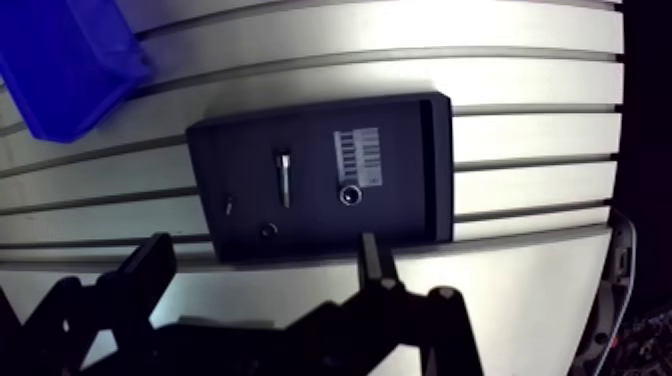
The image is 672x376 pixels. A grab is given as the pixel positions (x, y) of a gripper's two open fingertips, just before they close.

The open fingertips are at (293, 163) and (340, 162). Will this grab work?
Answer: No

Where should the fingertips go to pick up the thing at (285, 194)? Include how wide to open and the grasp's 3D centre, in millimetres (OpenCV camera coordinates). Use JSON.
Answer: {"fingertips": [[269, 176], [301, 172]], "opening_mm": 28, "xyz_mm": [-39, -20, 320]}

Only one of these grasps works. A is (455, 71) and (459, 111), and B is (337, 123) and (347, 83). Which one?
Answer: B

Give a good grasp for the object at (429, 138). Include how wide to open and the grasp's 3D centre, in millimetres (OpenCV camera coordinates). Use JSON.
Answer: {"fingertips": [[312, 90], [316, 122]], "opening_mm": 25, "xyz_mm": [-14, -73, 297]}

